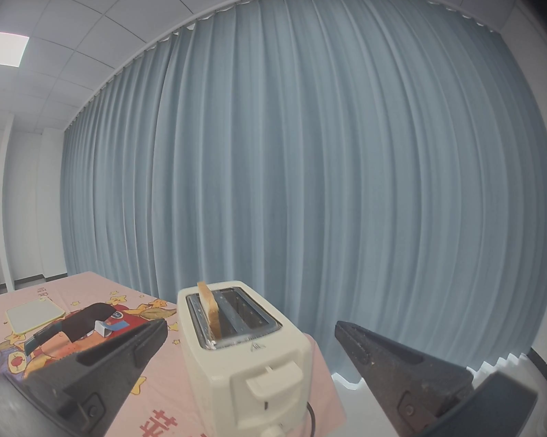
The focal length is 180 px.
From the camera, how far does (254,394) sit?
4.00 inches

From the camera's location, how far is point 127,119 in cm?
120.6

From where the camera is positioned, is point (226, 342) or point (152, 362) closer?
point (226, 342)

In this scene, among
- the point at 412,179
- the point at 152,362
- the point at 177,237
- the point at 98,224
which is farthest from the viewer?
the point at 98,224

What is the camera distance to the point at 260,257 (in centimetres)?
91.8

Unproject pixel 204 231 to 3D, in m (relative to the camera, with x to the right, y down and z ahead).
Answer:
(-0.407, 0.074, 1.009)

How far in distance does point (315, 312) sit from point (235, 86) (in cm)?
139.1

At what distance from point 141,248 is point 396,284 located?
5.620 feet

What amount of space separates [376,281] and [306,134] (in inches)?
31.35

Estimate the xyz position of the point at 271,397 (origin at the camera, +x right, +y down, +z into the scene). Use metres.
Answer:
(0.003, 0.142, 0.101)

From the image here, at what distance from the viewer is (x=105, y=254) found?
54.29 inches

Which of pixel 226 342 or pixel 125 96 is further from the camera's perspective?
pixel 125 96

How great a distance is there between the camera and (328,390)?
0.900 feet

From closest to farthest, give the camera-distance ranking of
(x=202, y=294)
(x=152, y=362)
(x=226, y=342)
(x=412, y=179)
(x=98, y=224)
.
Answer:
(x=226, y=342)
(x=202, y=294)
(x=152, y=362)
(x=412, y=179)
(x=98, y=224)

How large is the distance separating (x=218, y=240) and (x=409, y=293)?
1082 millimetres

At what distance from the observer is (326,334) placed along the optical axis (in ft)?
2.832

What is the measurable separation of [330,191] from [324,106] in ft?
1.443

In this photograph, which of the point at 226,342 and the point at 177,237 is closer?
the point at 226,342

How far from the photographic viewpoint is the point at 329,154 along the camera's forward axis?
0.859 m

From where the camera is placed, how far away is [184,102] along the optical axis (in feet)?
3.410

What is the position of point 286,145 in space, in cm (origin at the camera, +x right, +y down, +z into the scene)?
(7.5, -38.4, 91.1)

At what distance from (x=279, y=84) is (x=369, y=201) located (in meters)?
0.811

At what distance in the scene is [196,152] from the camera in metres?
1.040
